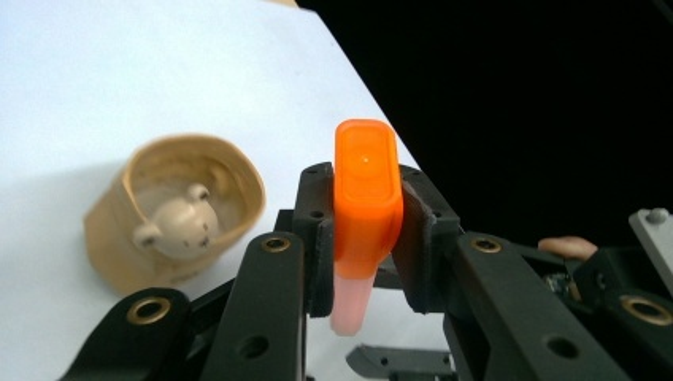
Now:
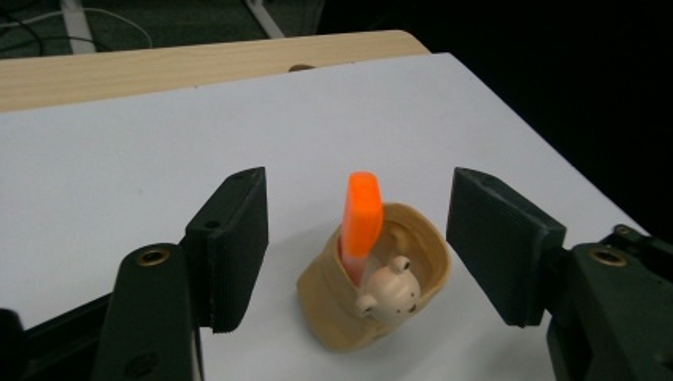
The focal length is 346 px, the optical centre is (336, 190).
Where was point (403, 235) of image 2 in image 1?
[223, 175]
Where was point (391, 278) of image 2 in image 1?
[184, 209]
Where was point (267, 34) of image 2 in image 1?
out of view
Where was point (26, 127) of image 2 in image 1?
out of view
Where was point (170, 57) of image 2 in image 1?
out of view
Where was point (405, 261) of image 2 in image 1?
[201, 189]
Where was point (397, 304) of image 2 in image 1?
[185, 235]
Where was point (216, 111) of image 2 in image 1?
out of view
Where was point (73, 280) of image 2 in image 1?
out of view
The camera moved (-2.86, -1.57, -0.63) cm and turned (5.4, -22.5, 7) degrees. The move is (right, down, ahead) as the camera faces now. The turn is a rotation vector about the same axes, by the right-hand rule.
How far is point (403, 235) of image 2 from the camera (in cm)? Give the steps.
In image 1: (223, 175)
Lens distortion: small
Without the rotation = (223, 175) rotated by (-5.4, 22.5, -7) degrees = (363, 213)
Shift in x = 363 - 403 = -40 px
Pixels from centre = 363 - 336 = 27 px
Depth = (focal length * move right - pixels from centre * move ahead) / shift = (346 * (-2.86) - 27 * (-0.63)) / (-40) = (-989.56 - (-17.01)) / (-40) = -972.55 / (-40) = 24.3 cm
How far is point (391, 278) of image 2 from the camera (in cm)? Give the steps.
In image 1: (184, 209)
Lens distortion: small
Without the rotation = (184, 209) rotated by (-5.4, 22.5, -7) degrees = (333, 248)
Shift in x = 333 - 391 = -58 px
Pixels from centre = 333 - 336 = -3 px
Depth = (focal length * move right - pixels from centre * move ahead) / shift = (346 * (-2.86) - (-3) * (-0.63)) / (-58) = (-989.56 - 1.89) / (-58) = -991.45 / (-58) = 17.1 cm
